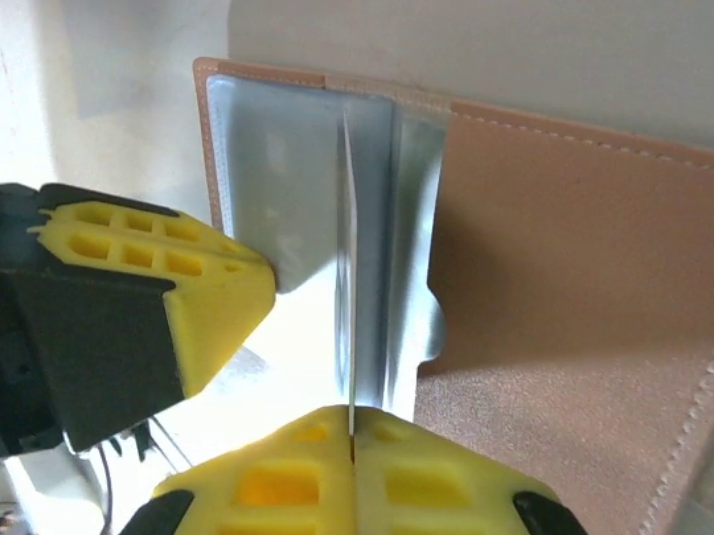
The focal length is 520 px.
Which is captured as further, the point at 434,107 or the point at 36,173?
the point at 36,173

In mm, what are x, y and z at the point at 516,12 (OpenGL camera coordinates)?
(28, 45, -91)

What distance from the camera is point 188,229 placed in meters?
0.156

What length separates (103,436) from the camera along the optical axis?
0.447 feet

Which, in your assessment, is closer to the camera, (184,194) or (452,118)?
(452,118)

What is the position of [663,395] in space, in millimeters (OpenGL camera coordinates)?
(52, -22, -89)

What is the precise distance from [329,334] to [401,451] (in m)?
0.076

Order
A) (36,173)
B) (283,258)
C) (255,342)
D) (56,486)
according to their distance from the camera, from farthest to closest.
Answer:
(56,486)
(36,173)
(255,342)
(283,258)

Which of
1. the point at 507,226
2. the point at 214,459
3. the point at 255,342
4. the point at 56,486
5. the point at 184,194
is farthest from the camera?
the point at 56,486

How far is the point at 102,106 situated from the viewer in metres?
0.247

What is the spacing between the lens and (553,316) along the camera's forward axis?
98mm

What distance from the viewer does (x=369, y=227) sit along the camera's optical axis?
12.1 cm

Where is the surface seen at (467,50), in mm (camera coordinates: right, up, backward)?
(21, 42, -100)

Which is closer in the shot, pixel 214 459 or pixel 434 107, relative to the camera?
pixel 214 459

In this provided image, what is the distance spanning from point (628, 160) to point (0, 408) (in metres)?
0.152

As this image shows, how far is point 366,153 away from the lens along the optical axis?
0.376 feet

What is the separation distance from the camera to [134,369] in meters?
0.129

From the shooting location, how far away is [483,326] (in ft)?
0.360

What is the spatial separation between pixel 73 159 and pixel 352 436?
0.301 metres

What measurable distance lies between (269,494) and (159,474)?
0.371 m

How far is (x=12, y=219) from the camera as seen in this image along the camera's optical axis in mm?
128

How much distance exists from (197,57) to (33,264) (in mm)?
93

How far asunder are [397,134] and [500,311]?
44 mm
